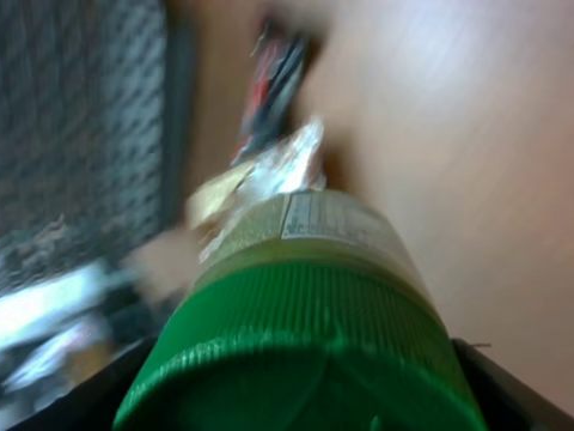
How much distance separates the camera from pixel (365, 104)?
A. 30.4 cm
B. 19.5 cm
Answer: A.
Camera-to-pixel (561, 129) range?
A. 9.4 cm
B. 20.7 cm
Answer: B.
What depth does the camera see pixel (43, 219) at?
A. 65.8 cm
B. 45.2 cm
C. 95.9 cm
Answer: B.
Compare the depth of pixel (128, 232) and pixel (385, 123); which is closer to the camera?
A. pixel (385, 123)
B. pixel (128, 232)
Answer: A.
Depth to pixel (19, 186), please.
A. 41.4 cm
B. 20.6 cm
Answer: A.
Quick one: depth of pixel (389, 193)?
A. 18.1 cm
B. 30.2 cm
C. 6.5 cm
D. 10.9 cm
Answer: B.
